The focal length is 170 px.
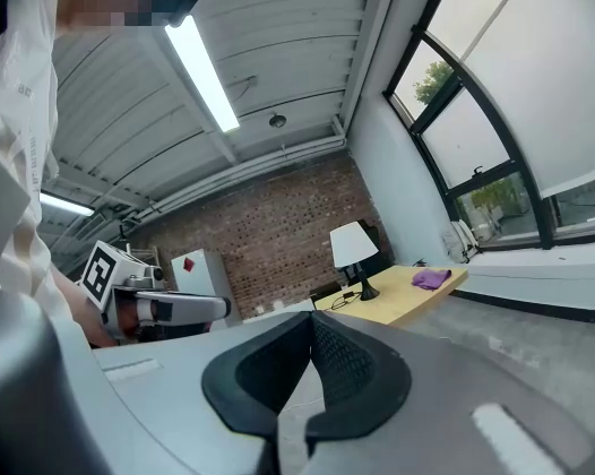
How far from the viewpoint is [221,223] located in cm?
269.2

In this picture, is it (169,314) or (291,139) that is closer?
(169,314)

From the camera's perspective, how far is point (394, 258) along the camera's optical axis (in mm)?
2502

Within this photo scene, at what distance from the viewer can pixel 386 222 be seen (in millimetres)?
2429

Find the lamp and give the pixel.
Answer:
(352, 247)

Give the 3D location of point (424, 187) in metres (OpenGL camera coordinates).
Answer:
(1.344, 0.525, -1.486)

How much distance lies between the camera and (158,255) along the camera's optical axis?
2.692m

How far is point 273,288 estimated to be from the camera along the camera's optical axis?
2550mm

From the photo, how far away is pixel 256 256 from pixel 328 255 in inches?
43.69

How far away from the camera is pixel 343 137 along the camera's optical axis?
7.601 feet

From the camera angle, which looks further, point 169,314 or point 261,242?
point 261,242

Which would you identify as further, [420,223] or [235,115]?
[420,223]

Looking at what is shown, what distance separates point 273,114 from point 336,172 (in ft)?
4.408

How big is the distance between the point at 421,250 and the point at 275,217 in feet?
6.912

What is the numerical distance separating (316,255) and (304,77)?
2379mm

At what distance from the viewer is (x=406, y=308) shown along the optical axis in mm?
496

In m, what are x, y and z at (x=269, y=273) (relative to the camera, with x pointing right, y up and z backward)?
(-0.423, -0.543, -2.577)

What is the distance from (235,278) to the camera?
258.9 centimetres
